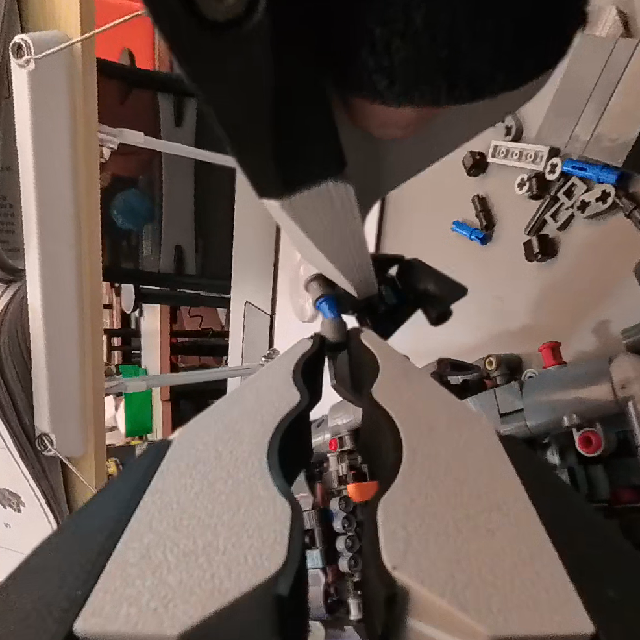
> Depth of pixel (357, 568) from the viewer? Tell me briefly.
Pixel (357, 568) is at a depth of 200 millimeters.
> Which object has the greater depth, pixel (12, 87) or pixel (320, 92)? Tell me briefly.
Of pixel (12, 87) and pixel (320, 92), the one farther from the camera is pixel (12, 87).
> Depth estimate for pixel (273, 151), please. Tell me briefly.
The range from the camera to pixel (273, 151) is 81 millimeters.
